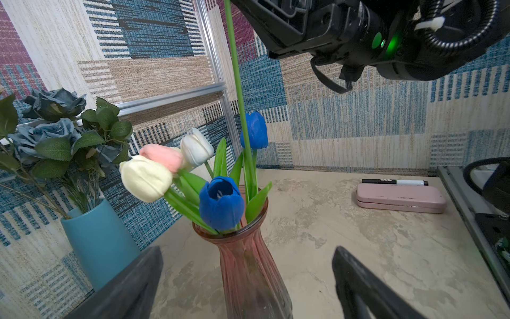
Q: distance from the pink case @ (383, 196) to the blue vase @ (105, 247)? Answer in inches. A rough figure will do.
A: Around 25 inches.
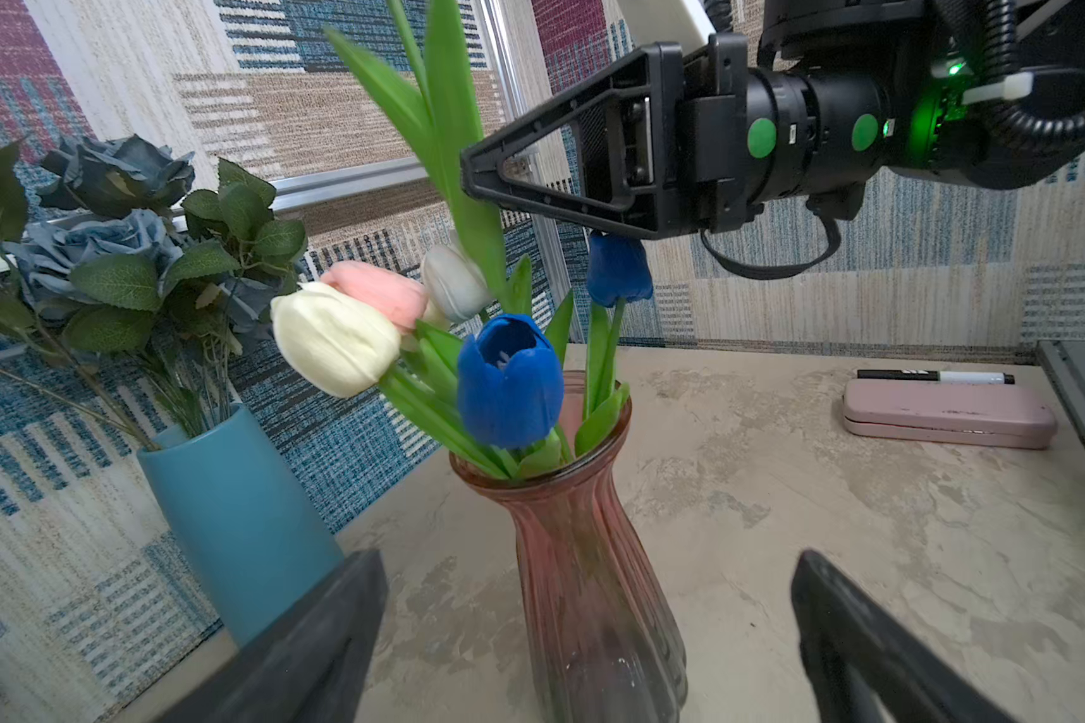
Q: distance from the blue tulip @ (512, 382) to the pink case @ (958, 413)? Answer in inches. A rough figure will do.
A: Around 20 inches.
